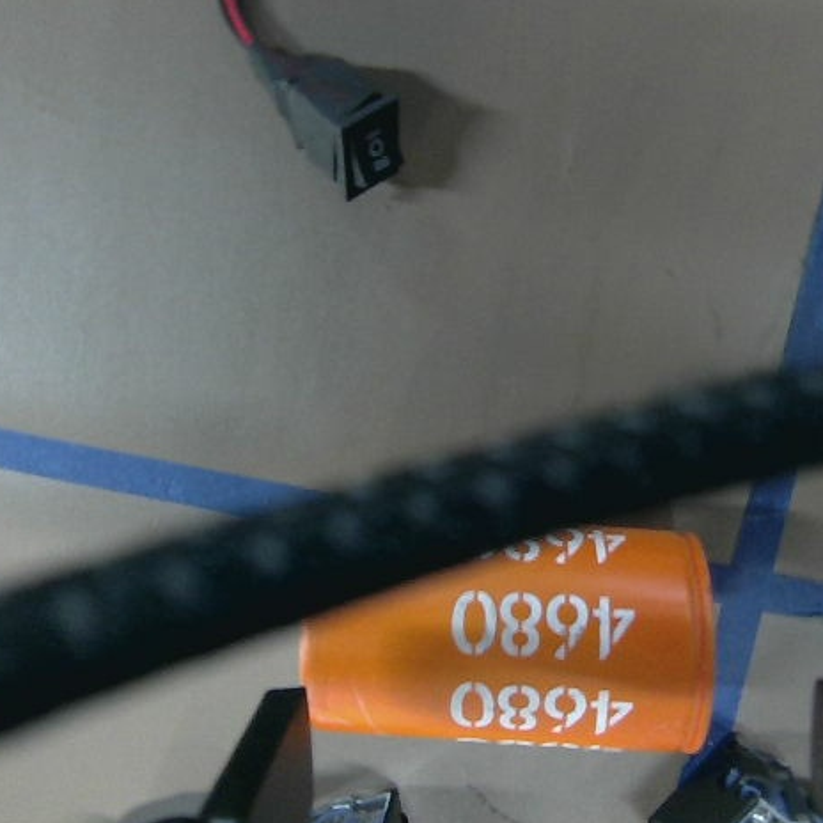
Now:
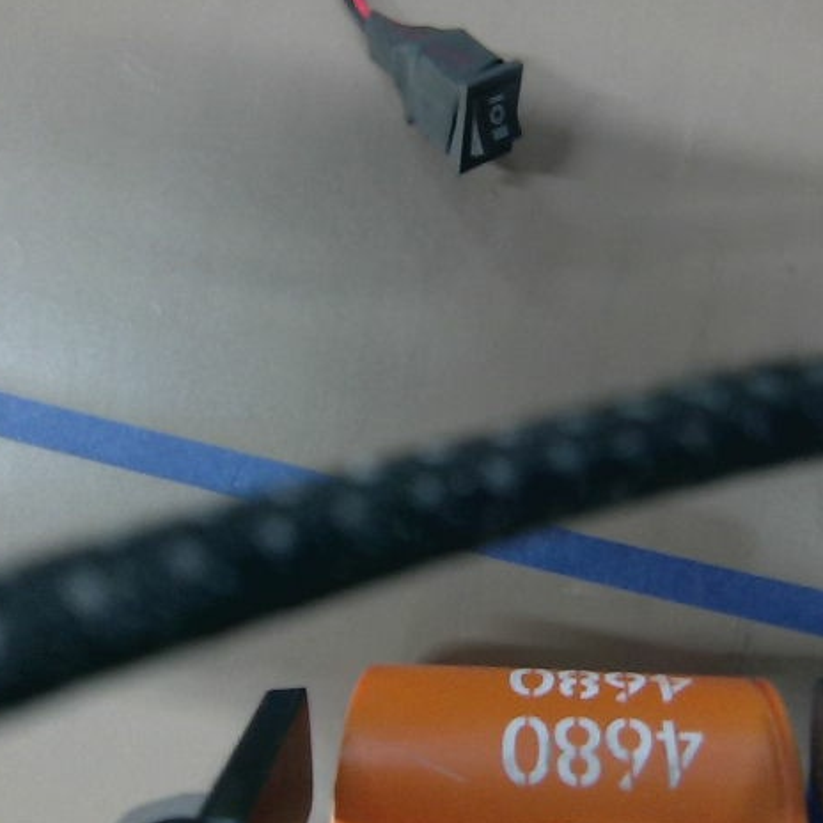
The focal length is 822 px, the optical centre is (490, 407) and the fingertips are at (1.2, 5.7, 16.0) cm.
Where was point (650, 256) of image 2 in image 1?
[538, 265]
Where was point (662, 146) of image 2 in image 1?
[544, 157]
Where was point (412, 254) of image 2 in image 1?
[313, 271]
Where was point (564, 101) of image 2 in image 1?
[449, 116]
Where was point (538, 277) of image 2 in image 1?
[434, 289]
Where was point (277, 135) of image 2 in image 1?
[173, 163]
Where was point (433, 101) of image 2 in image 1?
[316, 135]
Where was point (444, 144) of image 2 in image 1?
[331, 173]
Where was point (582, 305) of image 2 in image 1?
[477, 315]
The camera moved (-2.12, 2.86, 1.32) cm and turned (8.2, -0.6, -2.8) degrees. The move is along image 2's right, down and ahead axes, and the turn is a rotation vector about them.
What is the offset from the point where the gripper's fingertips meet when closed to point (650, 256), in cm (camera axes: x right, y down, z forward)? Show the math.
Same point in image 1: (538, 265)
Lens distortion: small
With the camera's turn undone = (538, 265) rotated by (-8.2, 0.6, 2.8) degrees = (550, 387)
Shift in y = 387 - 256 = 131 px
Pixels from centre = 387 - 407 = -20 px
Depth = (focal length * move down - pixels from centre * move ahead) / shift = (822 * 2.86 - (-20) * 1.32) / 131 = (2350.92 - (-26.4)) / 131 = 2377.32 / 131 = 18.1 cm
Right of the camera = (x - centre x) * depth / focal length = (650 - 490) * 18.1 / 822 = 3.5 cm
Down from the camera = (y - centre y) * depth / focal length = (256 - 407) * 18.1 / 822 = -3.3 cm
From the fingertips = (right, down, depth) - fingertips = (3.5, -3.3, 18.1) - (1.2, 5.7, 16.0) = (2.3, -9.0, 2.1) cm
Is that point where the fingertips would close? no
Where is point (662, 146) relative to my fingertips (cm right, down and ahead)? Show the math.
Same point in image 1: (544, 157)
Lens distortion: small
With the camera's turn undone = (544, 157) rotated by (-8.2, 0.6, 2.8) degrees = (560, 284)
Shift in y = 284 - 146 = 138 px
Pixels from centre = 284 - 407 = -123 px
Depth = (focal length * move down - pixels from centre * move ahead) / shift = (822 * 2.86 - (-123) * 1.32) / 138 = (2350.92 - (-162.36)) / 138 = 2513.28 / 138 = 18.2 cm
Right of the camera = (x - centre x) * depth / focal length = (662 - 490) * 18.2 / 822 = 3.8 cm
Down from the camera = (y - centre y) * depth / focal length = (146 - 407) * 18.2 / 822 = -5.8 cm
From the fingertips = (right, down, depth) - fingertips = (3.8, -5.8, 18.2) - (1.2, 5.7, 16.0) = (2.6, -11.5, 2.2) cm
Is that point where the fingertips would close? no
